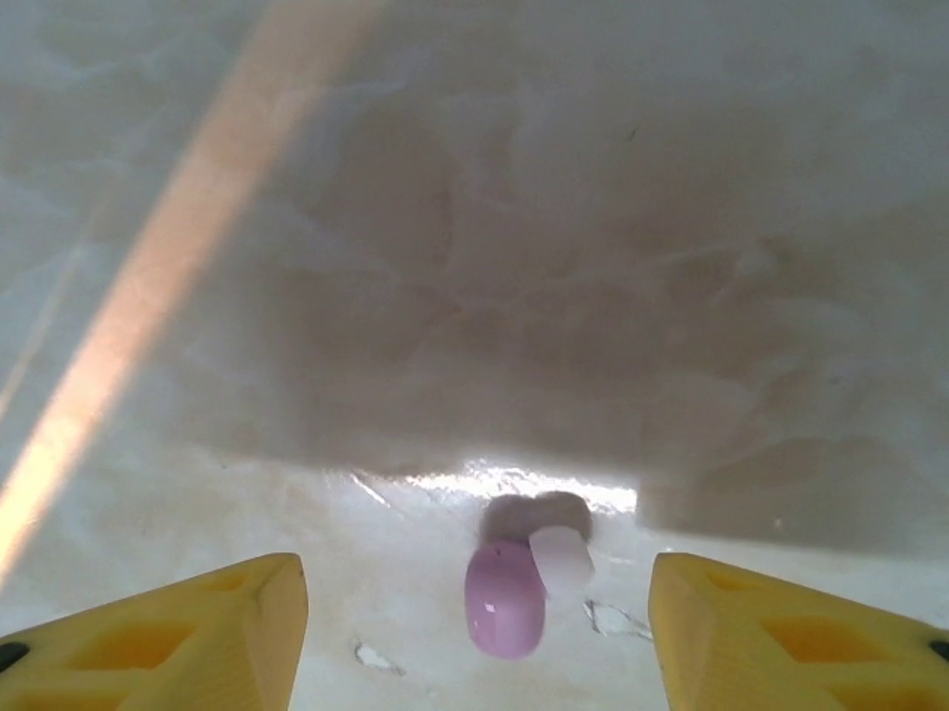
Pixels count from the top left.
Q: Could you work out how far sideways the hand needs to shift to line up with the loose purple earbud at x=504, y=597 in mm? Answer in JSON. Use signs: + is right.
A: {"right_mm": 4}
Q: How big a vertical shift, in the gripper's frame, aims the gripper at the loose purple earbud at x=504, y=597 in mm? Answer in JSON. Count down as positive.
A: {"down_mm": 6}
